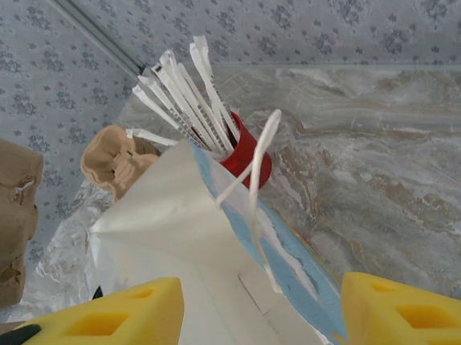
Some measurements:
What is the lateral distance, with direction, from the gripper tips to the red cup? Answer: 1.2 in left.
